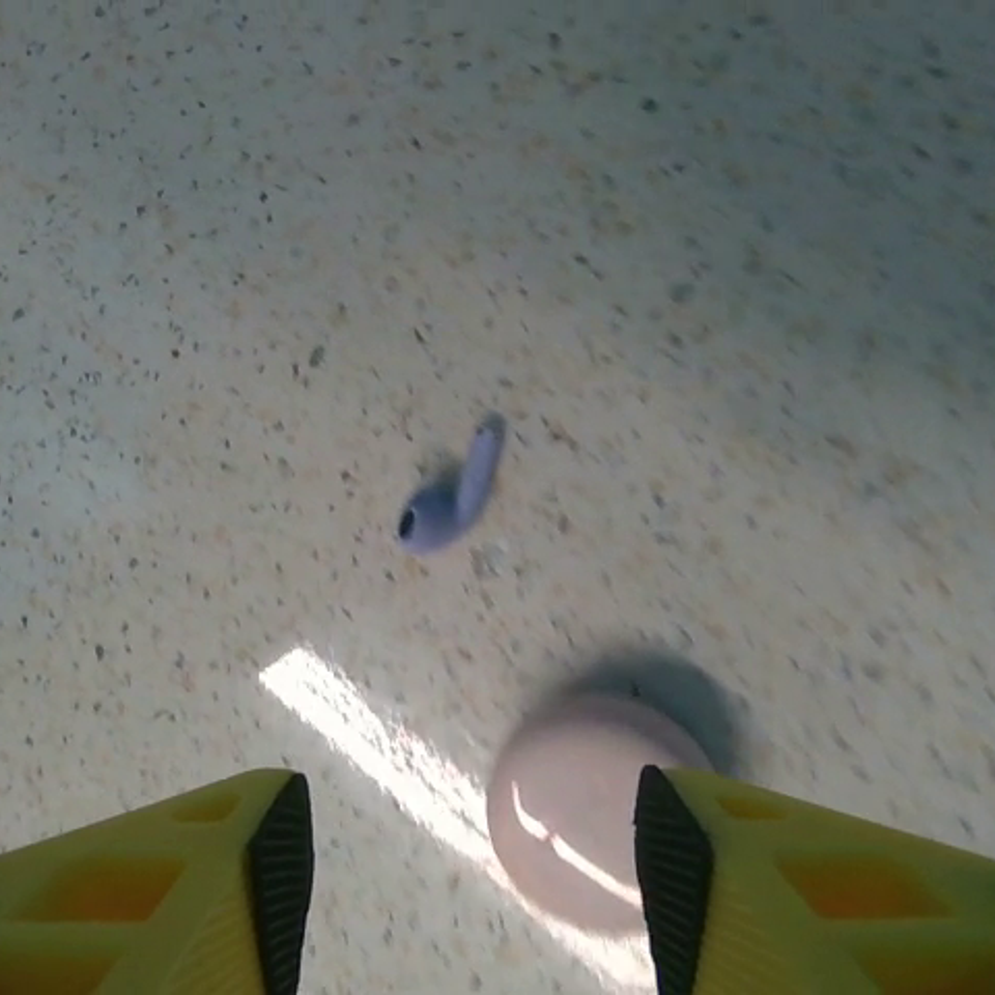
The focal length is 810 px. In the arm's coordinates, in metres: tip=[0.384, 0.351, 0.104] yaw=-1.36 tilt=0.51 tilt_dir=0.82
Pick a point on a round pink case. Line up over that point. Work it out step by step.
Round pink case: pixel (593, 797)
Where the gripper would land: (597, 643)
Error right in the picture: about 0.002 m
Error up in the picture: about -0.027 m
Picture right, in the arm's axes = (cos(yaw), sin(yaw)) = (cos(-1.36), sin(-1.36)) = (0.209, -0.978)
Picture up, in the arm's axes = (-sin(yaw), cos(yaw)) = (0.978, 0.209)
Move = error right * picture right + error up * picture up = 0.002 * (0.209, -0.978) + (-0.027) * (0.978, 0.209) = (-0.026, -0.008) m
New position = tip + move = (0.384, 0.351) + (-0.026, -0.008) = (0.358, 0.343) m
Length of the move = sqrt((-0.026)^2 + (-0.008)^2) = 0.027 m
Already lined up (within 0.02 m)? 0.027 >= 0.02, so no
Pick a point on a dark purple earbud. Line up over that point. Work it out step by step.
Dark purple earbud: pixel (455, 488)
Where the gripper would land: (597, 643)
Error right in the picture: about -0.032 m
Error up in the picture: about 0.035 m
Picture right, in the arm's axes = (cos(yaw), sin(yaw)) = (cos(-1.36), sin(-1.36)) = (0.209, -0.978)
Picture up, in the arm's axes = (-sin(yaw), cos(yaw)) = (0.978, 0.209)
Move = error right * picture right + error up * picture up = -0.032 * (0.209, -0.978) + 0.035 * (0.978, 0.209) = (0.028, 0.039) m
New position = tip + move = (0.384, 0.351) + (0.028, 0.039) = (0.412, 0.390) m
Length of the move = sqrt(0.028^2 + 0.039^2) = 0.048 m
Already lined up (within 0.02 m)? 0.048 >= 0.02, so no
